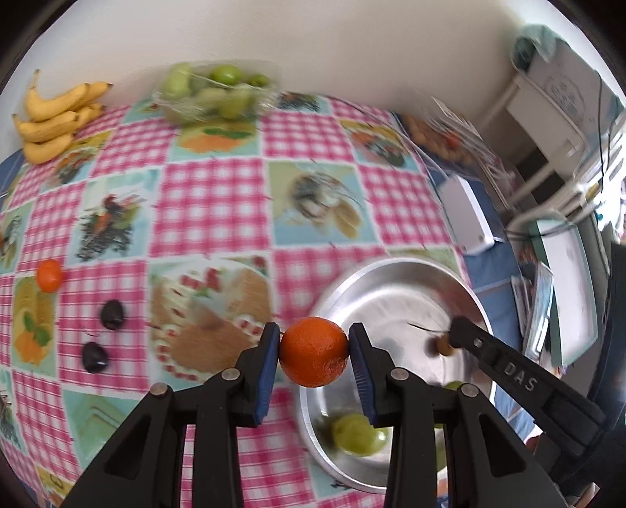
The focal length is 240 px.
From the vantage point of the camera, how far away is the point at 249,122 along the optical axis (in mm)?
292

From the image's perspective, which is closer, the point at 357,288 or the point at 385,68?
the point at 357,288

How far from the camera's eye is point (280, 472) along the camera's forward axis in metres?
0.149

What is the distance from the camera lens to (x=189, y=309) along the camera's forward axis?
0.612 ft

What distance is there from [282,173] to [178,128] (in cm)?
17.8

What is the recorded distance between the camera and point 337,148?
305 millimetres

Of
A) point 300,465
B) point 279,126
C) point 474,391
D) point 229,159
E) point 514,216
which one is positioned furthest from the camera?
point 514,216

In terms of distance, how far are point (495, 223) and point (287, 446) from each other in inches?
15.99

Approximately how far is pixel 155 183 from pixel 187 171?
41 millimetres

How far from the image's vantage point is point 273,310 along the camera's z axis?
0.205 metres

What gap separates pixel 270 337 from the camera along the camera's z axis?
0.328 ft

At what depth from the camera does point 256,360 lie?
0.083 meters

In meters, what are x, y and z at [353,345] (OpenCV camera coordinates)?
(0.019, 0.035, 0.104)

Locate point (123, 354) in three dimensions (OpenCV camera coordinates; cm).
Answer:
(-16.7, 7.6, 15.4)

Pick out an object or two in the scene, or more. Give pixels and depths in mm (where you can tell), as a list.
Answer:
- small orange (49, 275)
- steel bowl (391, 274): 224 mm

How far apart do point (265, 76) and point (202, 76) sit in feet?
0.348

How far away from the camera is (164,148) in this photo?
0.785 feet

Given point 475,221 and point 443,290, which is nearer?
point 443,290
